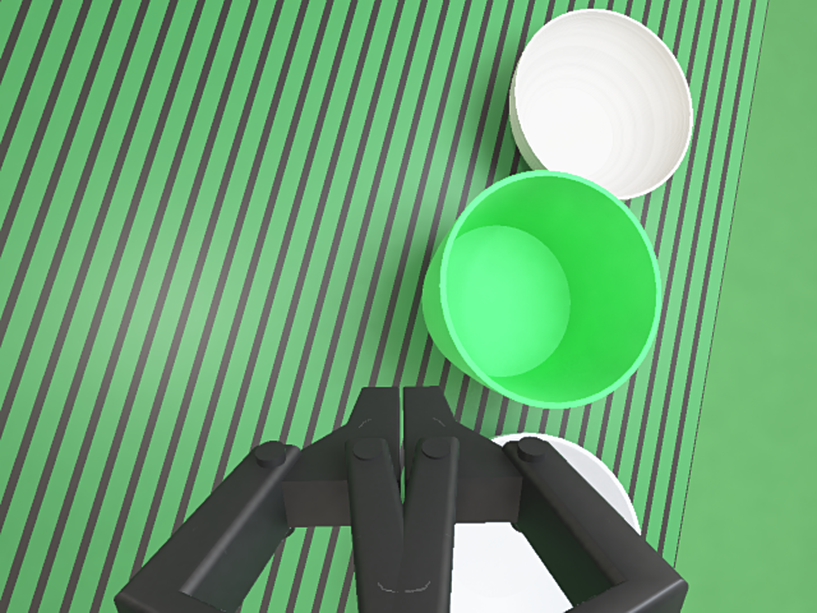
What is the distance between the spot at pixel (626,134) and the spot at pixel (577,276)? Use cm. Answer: 10.6
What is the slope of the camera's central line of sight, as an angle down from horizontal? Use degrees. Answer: 78
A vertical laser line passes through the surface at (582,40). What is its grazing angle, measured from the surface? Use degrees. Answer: 29
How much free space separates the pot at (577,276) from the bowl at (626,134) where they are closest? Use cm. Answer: 1.2
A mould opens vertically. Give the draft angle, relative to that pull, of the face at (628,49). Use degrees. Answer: 22
